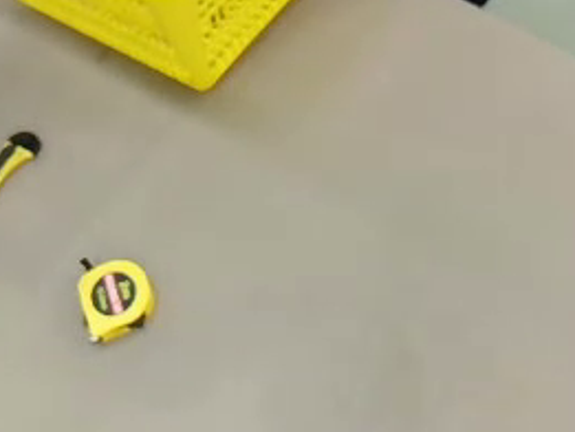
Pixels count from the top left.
> What's the grasp width for the tape measure at pixel (115, 289)? Measure in inches. Leave out the unit.
2.4
> So how far away from us is the tape measure at pixel (115, 289) in this picture? Measure in inches. Leave out the unit.
25.5
